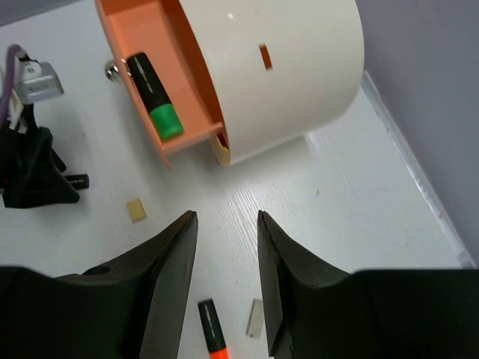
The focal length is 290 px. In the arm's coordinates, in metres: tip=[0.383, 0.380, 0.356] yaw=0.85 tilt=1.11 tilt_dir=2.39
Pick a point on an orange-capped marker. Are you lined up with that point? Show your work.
Orange-capped marker: at (210, 321)
Spot straight below the gripper: (221, 239)
Error right in the image ≈ -0.014 m
Error up in the image ≈ -0.124 m
Image right, in the arm's axes = (cos(yaw), sin(yaw)) = (cos(0.85), sin(0.85)) = (0.660, 0.751)
Image up, in the arm's axes = (-sin(yaw), cos(yaw)) = (-0.751, 0.660)
Move = error right * image right + error up * image up = -0.014 * (0.660, 0.751) + (-0.124) * (-0.751, 0.660) = (0.084, -0.092) m
Target = tip + move = (0.383, 0.380) + (0.084, -0.092) = (0.467, 0.288) m
Length of the move = sqrt(0.084^2 + (-0.092)^2) = 0.125 m
Lined up (within 0.02 m)? 0.125 >= 0.02, so no
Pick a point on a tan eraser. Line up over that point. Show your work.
Tan eraser: at (135, 207)
Spot straight below the gripper: (221, 239)
Error right in the image ≈ -0.138 m
Error up in the image ≈ 0.046 m
Image right, in the arm's axes = (cos(yaw), sin(yaw)) = (cos(0.85), sin(0.85)) = (0.660, 0.751)
Image up, in the arm's axes = (-sin(yaw), cos(yaw)) = (-0.751, 0.660)
Move = error right * image right + error up * image up = -0.138 * (0.660, 0.751) + 0.046 * (-0.751, 0.660) = (-0.126, -0.073) m
Target = tip + move = (0.383, 0.380) + (-0.126, -0.073) = (0.257, 0.307) m
Length of the move = sqrt((-0.126)^2 + (-0.073)^2) = 0.146 m
Lined up before the move (within 0.02 m)? 0.146 >= 0.02, so no
